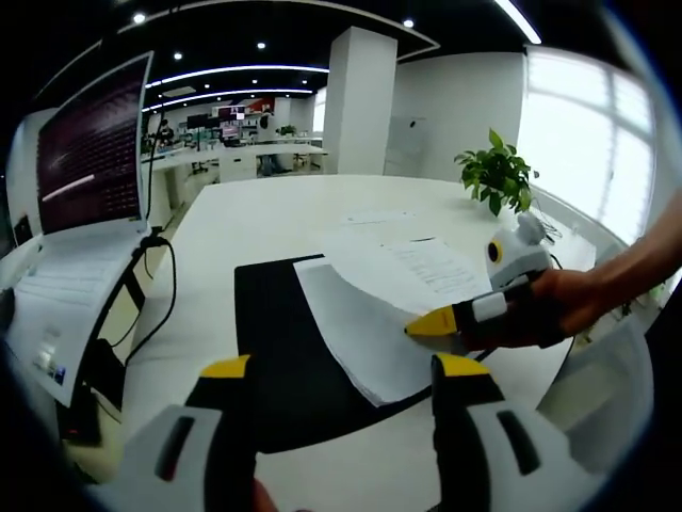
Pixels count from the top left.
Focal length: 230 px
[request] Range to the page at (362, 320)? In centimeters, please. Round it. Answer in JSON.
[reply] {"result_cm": 30}
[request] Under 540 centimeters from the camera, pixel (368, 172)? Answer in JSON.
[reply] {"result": true}
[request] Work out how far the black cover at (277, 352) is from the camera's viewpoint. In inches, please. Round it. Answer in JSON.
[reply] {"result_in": 10}
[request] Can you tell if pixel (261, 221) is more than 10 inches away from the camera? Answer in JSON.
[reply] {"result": true}
